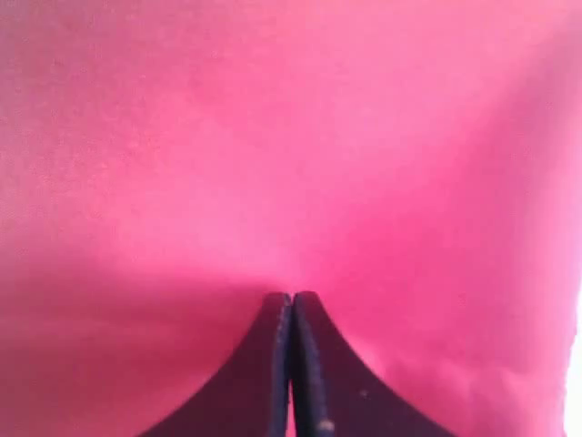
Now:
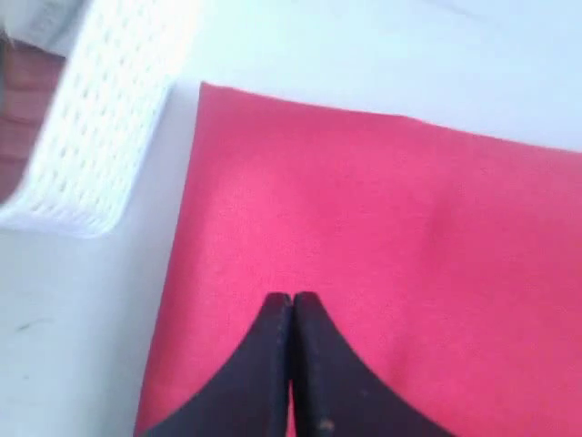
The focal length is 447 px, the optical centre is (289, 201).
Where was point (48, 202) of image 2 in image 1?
out of view
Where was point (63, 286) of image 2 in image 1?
out of view
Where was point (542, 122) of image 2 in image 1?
out of view
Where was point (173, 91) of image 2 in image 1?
out of view
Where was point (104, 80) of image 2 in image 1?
out of view
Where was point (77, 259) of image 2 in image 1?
out of view
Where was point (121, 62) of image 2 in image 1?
out of view
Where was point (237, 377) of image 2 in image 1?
on the gripper
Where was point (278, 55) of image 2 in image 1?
out of view
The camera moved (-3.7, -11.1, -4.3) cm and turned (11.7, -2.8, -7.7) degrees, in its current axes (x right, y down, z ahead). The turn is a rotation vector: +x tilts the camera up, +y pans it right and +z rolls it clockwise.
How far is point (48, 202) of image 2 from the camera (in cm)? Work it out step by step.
Same point in image 1: out of view, so can't triangulate
Depth by eye ≈ 13.6 cm
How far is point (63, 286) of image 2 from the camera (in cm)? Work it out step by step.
Same point in image 1: out of view, so can't triangulate
Depth by eye ≈ 19.4 cm
